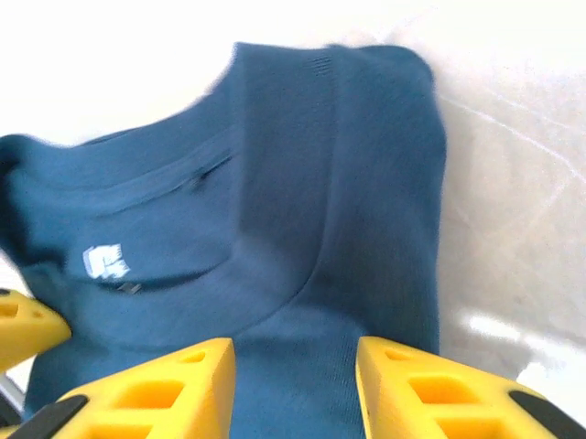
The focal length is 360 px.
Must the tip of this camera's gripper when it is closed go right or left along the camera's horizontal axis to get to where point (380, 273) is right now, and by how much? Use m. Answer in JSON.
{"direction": "right", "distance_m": 0.023}

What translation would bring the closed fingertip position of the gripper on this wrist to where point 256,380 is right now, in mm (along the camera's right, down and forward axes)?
(-11, 15, 19)

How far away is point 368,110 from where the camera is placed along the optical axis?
0.09 metres

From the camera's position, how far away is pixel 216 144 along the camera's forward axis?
0.381 ft

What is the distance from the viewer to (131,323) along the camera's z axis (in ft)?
0.46

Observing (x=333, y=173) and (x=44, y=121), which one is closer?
(x=333, y=173)

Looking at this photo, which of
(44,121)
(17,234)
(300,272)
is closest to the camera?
(300,272)

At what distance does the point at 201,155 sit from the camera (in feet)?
0.39

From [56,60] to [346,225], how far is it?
0.629 ft

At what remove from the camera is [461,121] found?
0.09m

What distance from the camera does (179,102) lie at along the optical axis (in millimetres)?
149

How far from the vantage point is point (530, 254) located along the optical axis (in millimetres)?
92

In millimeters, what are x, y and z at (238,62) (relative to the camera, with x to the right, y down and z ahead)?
(-15, -46, 104)

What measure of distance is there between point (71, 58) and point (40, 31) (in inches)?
1.26

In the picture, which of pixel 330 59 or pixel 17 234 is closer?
pixel 330 59

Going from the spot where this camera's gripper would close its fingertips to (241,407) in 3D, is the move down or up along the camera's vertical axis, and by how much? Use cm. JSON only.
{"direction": "down", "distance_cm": 2.4}

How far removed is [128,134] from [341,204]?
0.08 meters

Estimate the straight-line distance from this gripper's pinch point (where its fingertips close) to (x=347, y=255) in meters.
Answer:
0.03

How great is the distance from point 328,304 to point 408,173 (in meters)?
0.04

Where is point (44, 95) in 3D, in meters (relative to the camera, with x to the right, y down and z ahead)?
(-0.142, -0.073, 0.208)

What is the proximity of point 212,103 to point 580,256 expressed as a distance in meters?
0.11

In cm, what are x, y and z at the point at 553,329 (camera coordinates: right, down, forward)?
(6.9, 2.8, 9.3)

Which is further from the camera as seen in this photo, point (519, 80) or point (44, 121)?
point (44, 121)

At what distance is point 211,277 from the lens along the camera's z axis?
120 millimetres

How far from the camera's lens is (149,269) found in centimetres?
13.0

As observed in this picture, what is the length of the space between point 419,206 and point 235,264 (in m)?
0.06

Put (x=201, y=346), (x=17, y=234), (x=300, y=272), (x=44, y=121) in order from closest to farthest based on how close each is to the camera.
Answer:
(x=201, y=346) < (x=300, y=272) < (x=17, y=234) < (x=44, y=121)
